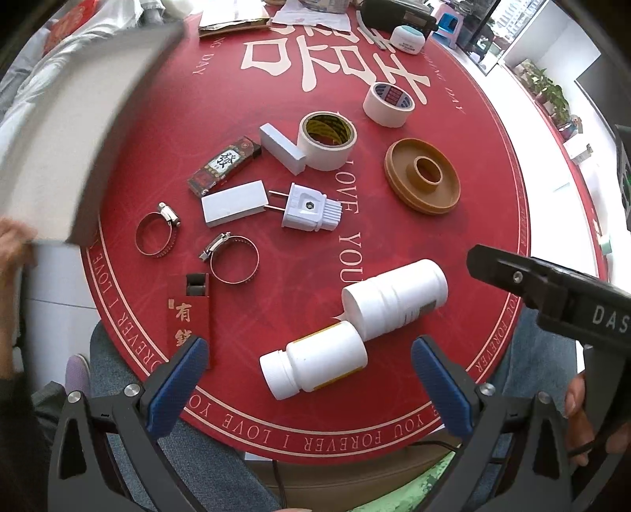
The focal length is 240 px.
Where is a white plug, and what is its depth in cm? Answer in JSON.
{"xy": [307, 210], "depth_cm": 17.2}
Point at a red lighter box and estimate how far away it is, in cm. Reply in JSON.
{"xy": [189, 301], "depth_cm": 15.3}
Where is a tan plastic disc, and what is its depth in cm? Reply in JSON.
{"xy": [419, 173], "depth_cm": 19.5}
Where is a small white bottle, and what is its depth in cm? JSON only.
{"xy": [329, 354], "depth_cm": 13.6}
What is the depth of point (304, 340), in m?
0.143
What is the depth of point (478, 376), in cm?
18.1
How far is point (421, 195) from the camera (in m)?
0.207
